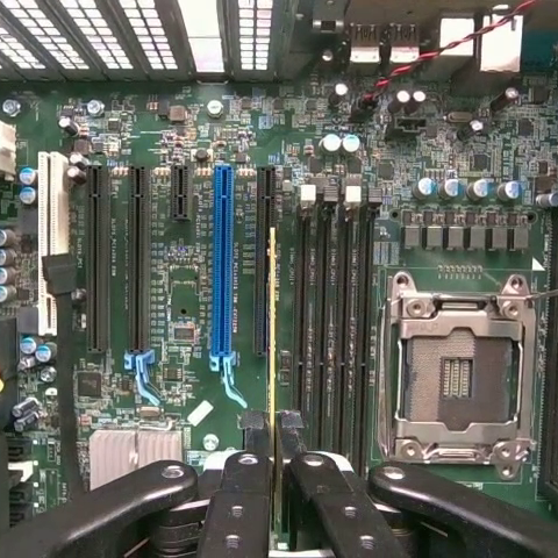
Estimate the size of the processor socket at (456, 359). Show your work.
Physical size ≈ 8.3 cm
Edge pixels: (454, 463), (458, 294)
Size in the image = √((458 - 454)² + (463 - 294)²) = 169 px
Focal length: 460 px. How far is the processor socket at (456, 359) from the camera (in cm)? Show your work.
Distance from the camera = focal length · physical size / size in the image = 460 · 8.3 / 169 = 22.6 cm
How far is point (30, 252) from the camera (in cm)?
22.8
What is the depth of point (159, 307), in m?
0.228
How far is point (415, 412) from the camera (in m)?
0.224
